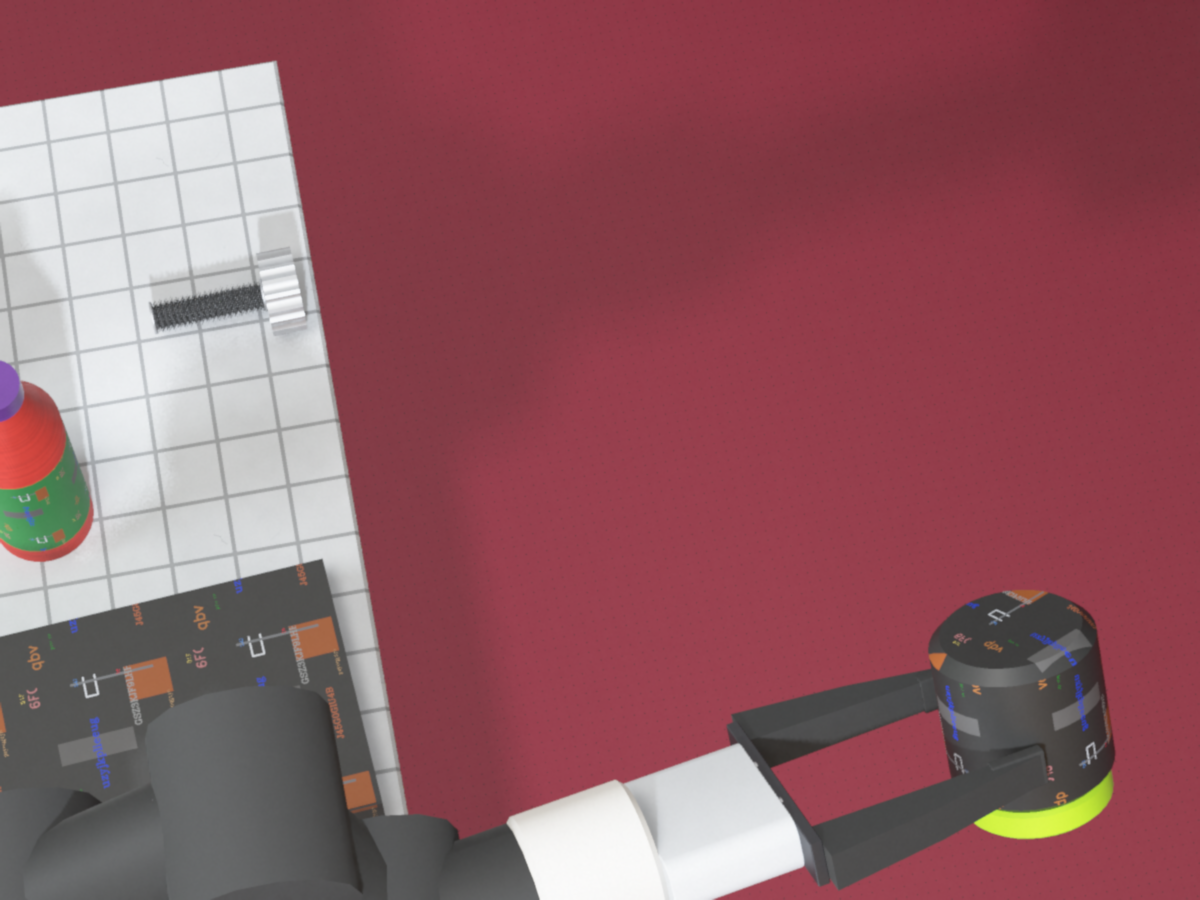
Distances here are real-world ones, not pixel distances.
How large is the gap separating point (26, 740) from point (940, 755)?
99.0 centimetres

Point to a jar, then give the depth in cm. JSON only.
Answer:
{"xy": [1025, 700], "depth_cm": 147.7}

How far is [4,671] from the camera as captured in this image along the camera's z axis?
1.73 metres

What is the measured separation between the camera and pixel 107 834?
56.62 inches

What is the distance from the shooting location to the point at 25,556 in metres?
1.78

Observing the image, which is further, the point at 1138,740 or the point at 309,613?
the point at 1138,740

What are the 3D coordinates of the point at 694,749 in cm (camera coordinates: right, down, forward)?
(7.4, 23.4, 252.4)

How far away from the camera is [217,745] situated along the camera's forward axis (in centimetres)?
140.8

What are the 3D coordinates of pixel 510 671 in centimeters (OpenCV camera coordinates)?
(-7.1, 17.5, 255.2)

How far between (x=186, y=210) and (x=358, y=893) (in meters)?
0.58

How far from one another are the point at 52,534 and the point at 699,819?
0.46 meters

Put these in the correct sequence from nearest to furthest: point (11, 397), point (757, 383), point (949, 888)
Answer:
1. point (11, 397)
2. point (949, 888)
3. point (757, 383)

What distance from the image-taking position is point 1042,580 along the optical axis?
2582mm

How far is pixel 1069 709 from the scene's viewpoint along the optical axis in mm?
1486

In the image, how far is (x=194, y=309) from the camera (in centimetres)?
181.7

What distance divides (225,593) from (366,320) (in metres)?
0.95

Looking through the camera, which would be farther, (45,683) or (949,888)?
(949,888)

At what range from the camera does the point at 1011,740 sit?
1489 mm
